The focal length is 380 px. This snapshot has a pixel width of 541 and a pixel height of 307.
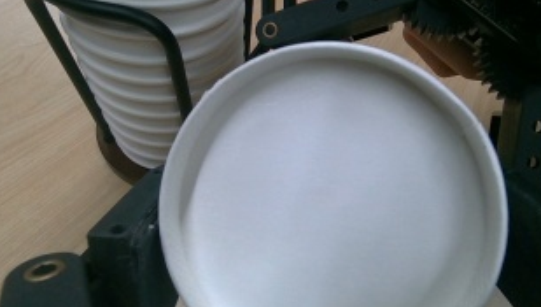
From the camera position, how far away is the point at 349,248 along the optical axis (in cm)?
7.5

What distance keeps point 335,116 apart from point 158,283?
0.161 ft

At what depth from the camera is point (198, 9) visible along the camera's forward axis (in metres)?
0.160

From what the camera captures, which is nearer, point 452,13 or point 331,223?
point 331,223

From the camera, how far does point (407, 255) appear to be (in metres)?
0.073

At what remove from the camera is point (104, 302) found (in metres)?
0.070

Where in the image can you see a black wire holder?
[116,7]

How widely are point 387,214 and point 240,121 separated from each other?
3.5cm

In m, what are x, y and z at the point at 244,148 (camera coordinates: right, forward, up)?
(-0.005, 0.079, 0.001)

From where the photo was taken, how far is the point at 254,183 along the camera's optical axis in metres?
0.078

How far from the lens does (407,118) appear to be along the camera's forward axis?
74 millimetres

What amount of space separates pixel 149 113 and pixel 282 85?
0.458ft

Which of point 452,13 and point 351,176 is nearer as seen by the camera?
point 351,176

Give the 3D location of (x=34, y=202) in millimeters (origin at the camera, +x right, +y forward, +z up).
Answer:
(-143, 237, -30)

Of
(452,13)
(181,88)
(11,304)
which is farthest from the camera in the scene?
(181,88)

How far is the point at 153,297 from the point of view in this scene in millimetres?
75

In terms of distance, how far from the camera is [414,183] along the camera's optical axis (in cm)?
7.3
